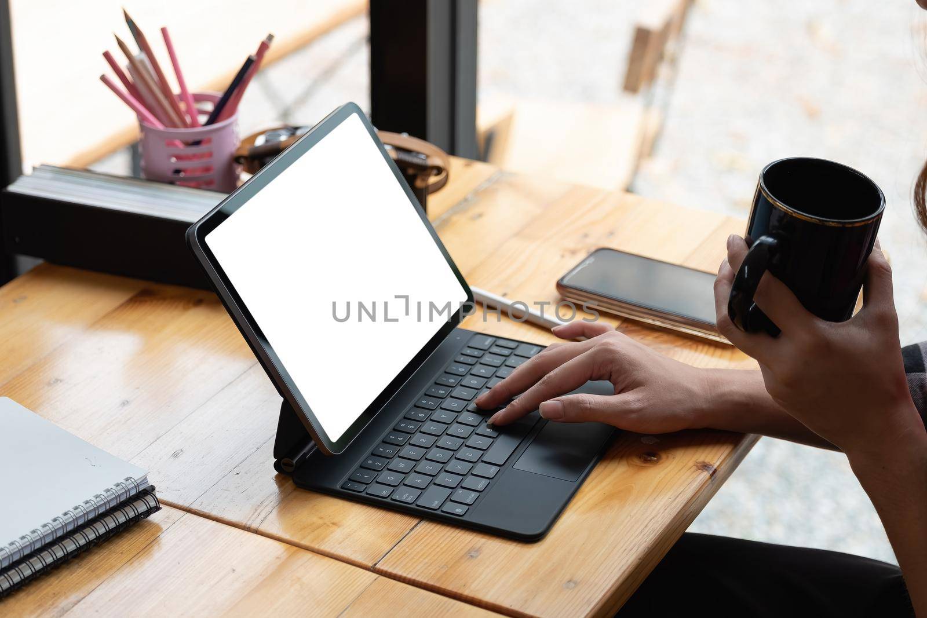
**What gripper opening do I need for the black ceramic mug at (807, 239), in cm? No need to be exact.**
8 centimeters.

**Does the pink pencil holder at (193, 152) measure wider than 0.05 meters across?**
Yes.

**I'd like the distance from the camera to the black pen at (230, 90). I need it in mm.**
1271 millimeters.

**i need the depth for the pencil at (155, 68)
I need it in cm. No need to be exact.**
125 centimeters.

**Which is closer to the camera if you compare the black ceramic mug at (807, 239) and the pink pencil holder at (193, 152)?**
The black ceramic mug.

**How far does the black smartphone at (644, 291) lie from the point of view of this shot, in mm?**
1180 millimeters.

